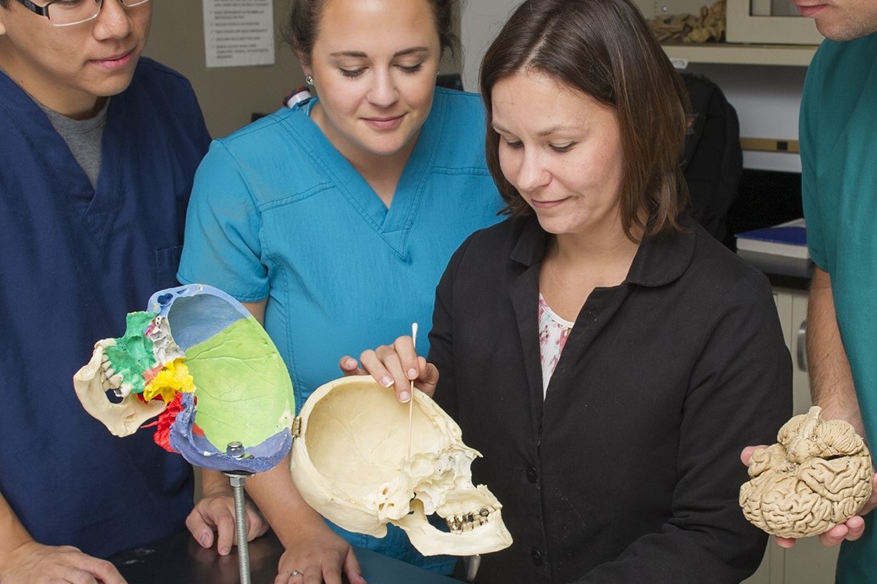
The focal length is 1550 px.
The colored anatomical skull model near (195, 382) is less than 0.9 meters from camera, true? (yes/no)
No
Please identify which of the human skull specimen near (392, 469) and the spot at pixel (23, 177) is nearest the camera.
human skull specimen near (392, 469)
Which is nearer in depth, the spot at pixel (585, 458) or the brain model near (807, 478)?
brain model near (807, 478)
How far apart are the spot at pixel (585, 458) and the colored anatomical skull model near (195, 382) in real space, point to point? Use metres.
0.38
Tell me how far into the scene the spot at pixel (631, 369) sits, measured from the camera. Use metres.
1.44
In this photo, does the spot at pixel (530, 150) lie less than 2 meters from the point the shot was taken from? (yes/no)
Yes
